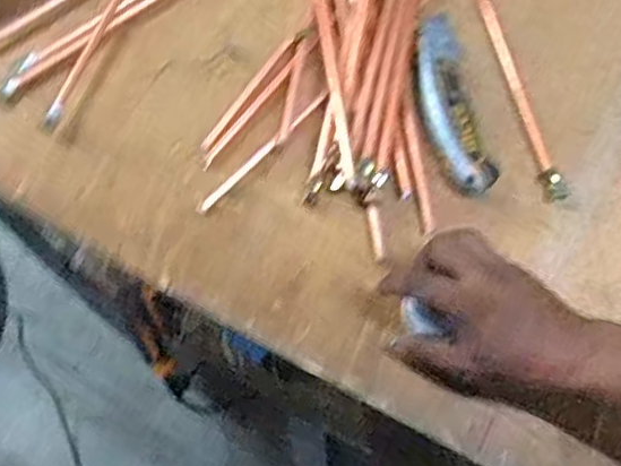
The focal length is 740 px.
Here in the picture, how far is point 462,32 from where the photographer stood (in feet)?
2.118

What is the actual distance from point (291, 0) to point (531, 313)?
13.63 inches

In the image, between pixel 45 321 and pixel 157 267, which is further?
pixel 45 321

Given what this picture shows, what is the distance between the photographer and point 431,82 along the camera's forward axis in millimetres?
623

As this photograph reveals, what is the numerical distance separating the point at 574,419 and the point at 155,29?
47.0 centimetres

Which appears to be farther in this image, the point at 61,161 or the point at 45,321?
the point at 45,321

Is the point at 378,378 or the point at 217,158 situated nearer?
the point at 378,378

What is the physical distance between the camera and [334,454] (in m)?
1.262

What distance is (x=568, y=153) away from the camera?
61.5 cm

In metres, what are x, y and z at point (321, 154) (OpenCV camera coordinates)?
(0.009, -0.064, 0.600)

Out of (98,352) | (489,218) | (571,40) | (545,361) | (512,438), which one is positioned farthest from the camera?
(98,352)

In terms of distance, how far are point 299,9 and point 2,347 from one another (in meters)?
0.979

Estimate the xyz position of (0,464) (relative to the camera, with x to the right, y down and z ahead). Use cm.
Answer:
(-54.3, 40.5, 128.8)

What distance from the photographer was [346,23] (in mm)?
640

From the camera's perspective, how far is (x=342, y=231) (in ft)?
1.922

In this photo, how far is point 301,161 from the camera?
0.602 metres

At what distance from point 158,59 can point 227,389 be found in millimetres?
769

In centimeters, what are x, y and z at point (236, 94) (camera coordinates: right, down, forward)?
(-6.3, -11.8, 62.3)

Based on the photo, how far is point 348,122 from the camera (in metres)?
0.605

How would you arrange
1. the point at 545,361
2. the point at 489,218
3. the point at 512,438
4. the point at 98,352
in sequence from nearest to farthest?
the point at 545,361 < the point at 512,438 < the point at 489,218 < the point at 98,352

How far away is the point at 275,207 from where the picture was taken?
594 millimetres

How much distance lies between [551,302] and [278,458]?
863 mm

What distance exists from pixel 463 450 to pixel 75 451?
0.939m
